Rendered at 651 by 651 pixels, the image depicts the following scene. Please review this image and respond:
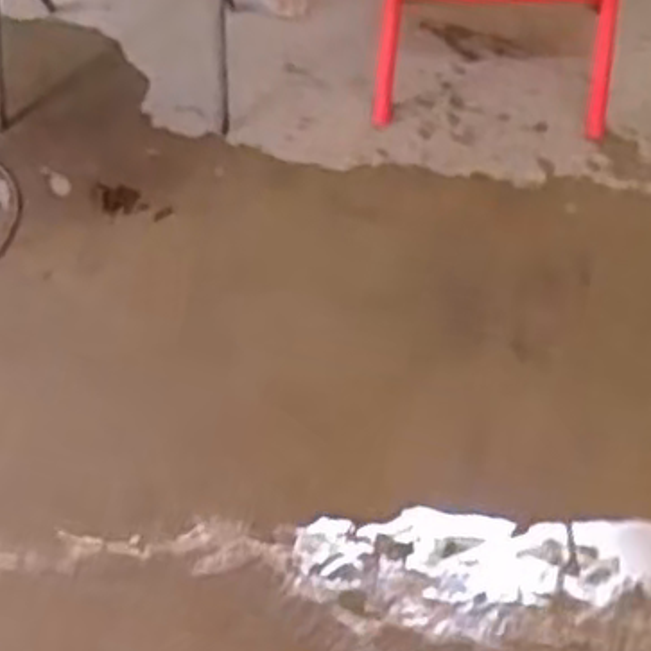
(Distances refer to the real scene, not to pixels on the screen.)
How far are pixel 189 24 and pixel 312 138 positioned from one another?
1.193 ft

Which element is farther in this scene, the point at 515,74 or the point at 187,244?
the point at 515,74

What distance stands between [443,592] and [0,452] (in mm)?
588

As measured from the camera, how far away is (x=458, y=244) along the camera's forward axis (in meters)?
1.664

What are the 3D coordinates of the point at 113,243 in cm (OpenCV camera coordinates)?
(-31.9, -12.5, 167.1)

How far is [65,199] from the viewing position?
171.3 centimetres

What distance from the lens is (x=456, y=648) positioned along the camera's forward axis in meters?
1.280

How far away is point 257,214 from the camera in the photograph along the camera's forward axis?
5.644ft

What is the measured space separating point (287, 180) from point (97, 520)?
0.636 m

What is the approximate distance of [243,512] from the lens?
1415mm

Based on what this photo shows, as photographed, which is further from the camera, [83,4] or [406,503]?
[83,4]

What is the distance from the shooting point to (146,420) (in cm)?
149.0

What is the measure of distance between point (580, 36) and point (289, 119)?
1.578 ft

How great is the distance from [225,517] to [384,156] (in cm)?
66.5

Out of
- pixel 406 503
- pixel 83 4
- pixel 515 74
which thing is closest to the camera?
pixel 406 503

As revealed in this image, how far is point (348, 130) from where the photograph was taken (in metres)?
1.804

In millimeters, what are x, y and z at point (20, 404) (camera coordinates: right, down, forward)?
(-412, 107, 1486)

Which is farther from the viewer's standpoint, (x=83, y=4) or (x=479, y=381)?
(x=83, y=4)

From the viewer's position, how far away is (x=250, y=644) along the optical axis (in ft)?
4.182

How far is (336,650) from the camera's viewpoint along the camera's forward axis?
1.266 m

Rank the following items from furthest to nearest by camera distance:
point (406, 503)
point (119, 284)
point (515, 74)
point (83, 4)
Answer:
point (83, 4)
point (515, 74)
point (119, 284)
point (406, 503)

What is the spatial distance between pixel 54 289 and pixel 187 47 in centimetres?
54.6

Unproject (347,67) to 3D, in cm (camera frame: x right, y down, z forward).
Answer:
(3.7, -47.5, 208.4)
